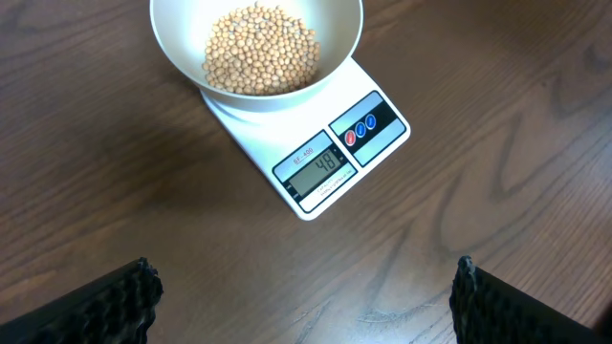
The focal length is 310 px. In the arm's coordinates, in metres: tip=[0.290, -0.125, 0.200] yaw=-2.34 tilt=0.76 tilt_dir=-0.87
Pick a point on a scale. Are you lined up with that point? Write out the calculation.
Scale: at (317, 143)
Spot straight below the gripper: (286, 272)
Error right in the picture ≈ 0.027 m
Error up in the picture ≈ 0.120 m
Picture right, in the arm's axes = (cos(yaw), sin(yaw)) = (cos(-2.34), sin(-2.34)) = (-0.696, -0.718)
Picture up, in the arm's axes = (-sin(yaw), cos(yaw)) = (0.718, -0.696)
Move = error right × picture right + error up × picture up = 0.027 × (-0.696, -0.718) + 0.120 × (0.718, -0.696) = (0.067, -0.103) m
Goal = tip + move = (0.290, -0.125) + (0.067, -0.103) = (0.357, -0.228) m
Length of the move = √(0.067² + (-0.103)²) = 0.123 m
Lined up (within 0.02 m)? 0.123 ≥ 0.02, so no
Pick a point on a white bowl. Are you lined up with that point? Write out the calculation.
White bowl: at (184, 18)
Spot straight below the gripper: (286, 272)
Error right in the picture ≈ -0.098 m
Error up in the picture ≈ 0.211 m
Picture right, in the arm's axes = (cos(yaw), sin(yaw)) = (cos(-2.34), sin(-2.34)) = (-0.696, -0.718)
Picture up, in the arm's axes = (-sin(yaw), cos(yaw)) = (0.718, -0.696)
Move = error right × picture right + error up × picture up = -0.098 × (-0.696, -0.718) + 0.211 × (0.718, -0.696) = (0.220, -0.076) m
Goal = tip + move = (0.290, -0.125) + (0.220, -0.076) = (0.510, -0.201) m
Length of the move = √(0.220² + (-0.076)²) = 0.233 m
Lined up (within 0.02 m)? 0.233 ≥ 0.02, so no
